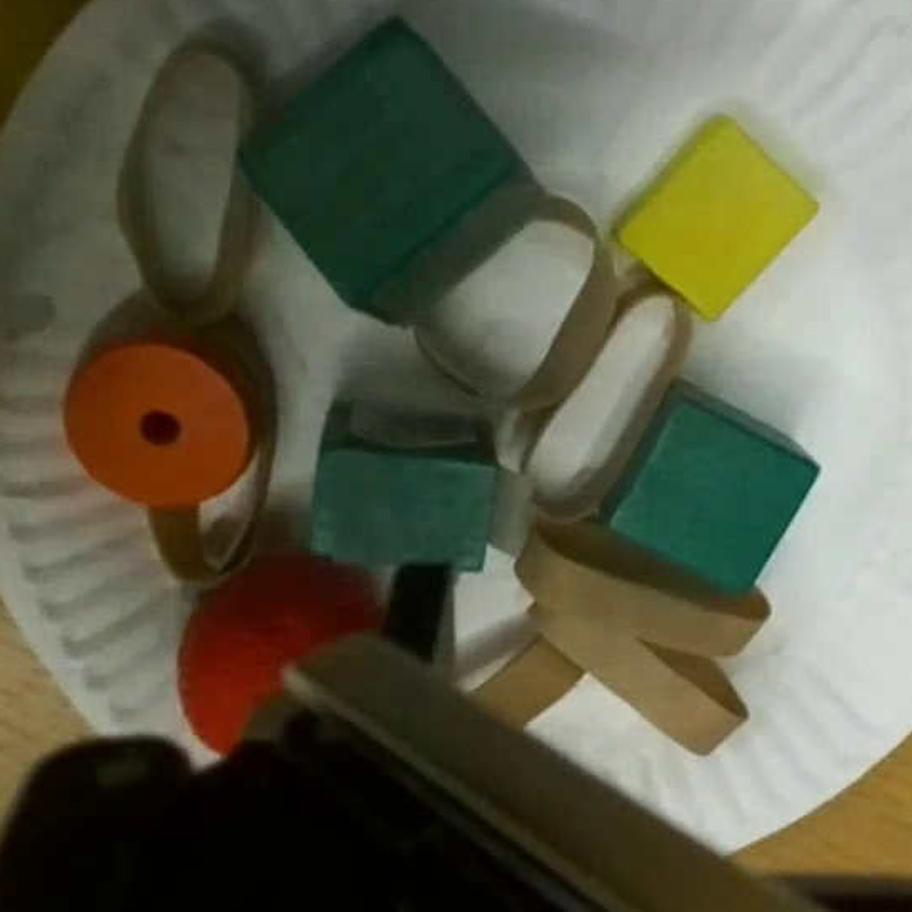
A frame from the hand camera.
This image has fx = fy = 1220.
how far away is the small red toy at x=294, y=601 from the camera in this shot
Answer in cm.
23.6 centimetres
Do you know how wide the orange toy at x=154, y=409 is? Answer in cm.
3.4 centimetres
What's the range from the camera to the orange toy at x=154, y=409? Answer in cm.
23.2 centimetres
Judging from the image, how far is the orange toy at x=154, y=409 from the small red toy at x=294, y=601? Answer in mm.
45 millimetres
